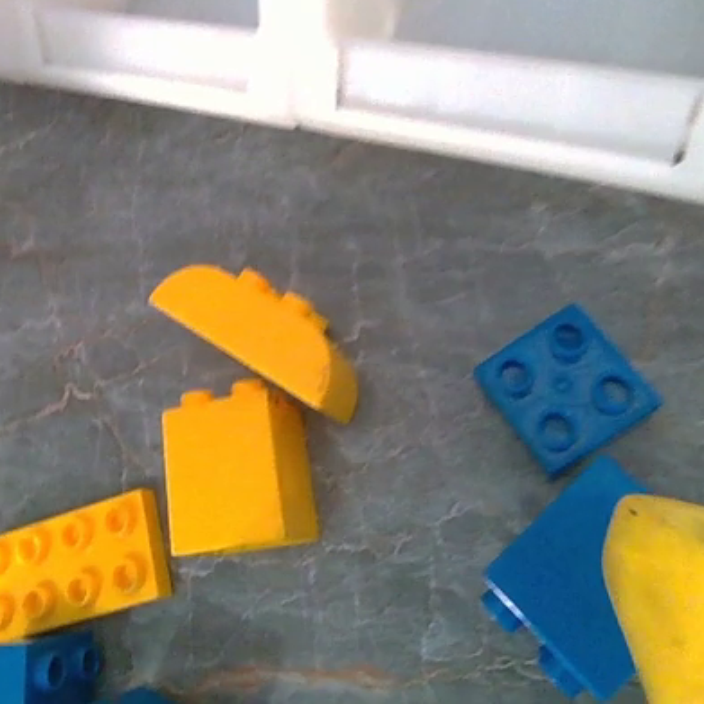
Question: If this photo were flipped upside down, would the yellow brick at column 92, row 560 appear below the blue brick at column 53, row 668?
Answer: yes

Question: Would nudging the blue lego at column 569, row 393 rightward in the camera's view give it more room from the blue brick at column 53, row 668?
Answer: yes

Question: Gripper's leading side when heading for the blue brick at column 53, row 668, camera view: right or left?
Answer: left

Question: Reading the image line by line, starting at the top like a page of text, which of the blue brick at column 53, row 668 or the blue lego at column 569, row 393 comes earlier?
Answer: the blue lego

